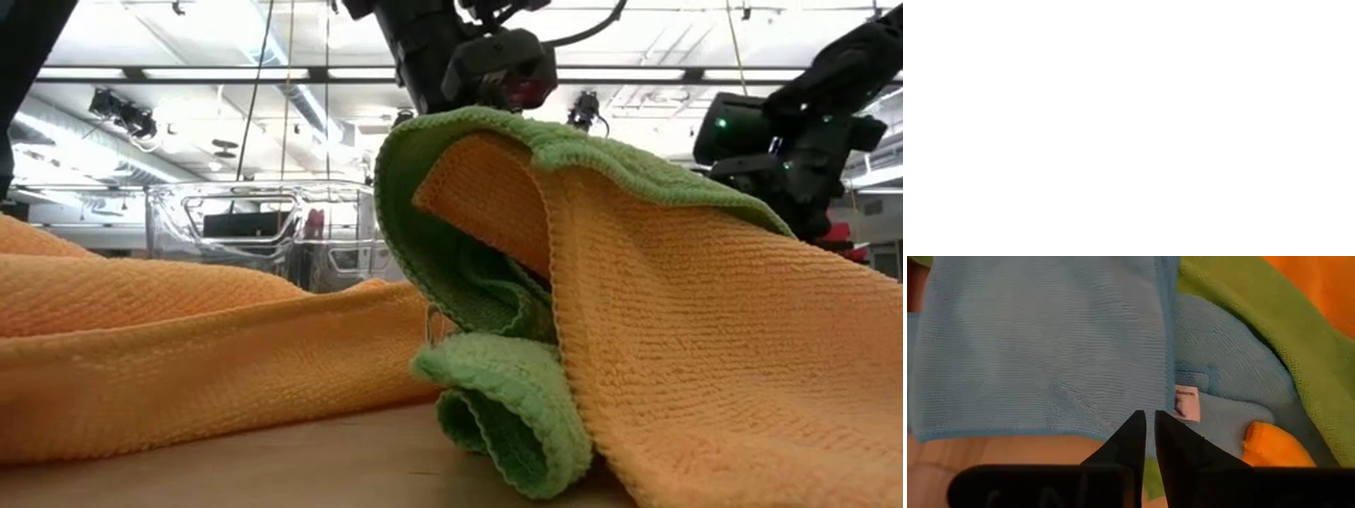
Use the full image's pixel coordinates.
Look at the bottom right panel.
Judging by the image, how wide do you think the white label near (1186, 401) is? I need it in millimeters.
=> roughly 14 millimeters
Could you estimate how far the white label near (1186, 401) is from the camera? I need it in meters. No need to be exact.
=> I'd estimate 0.14 meters.
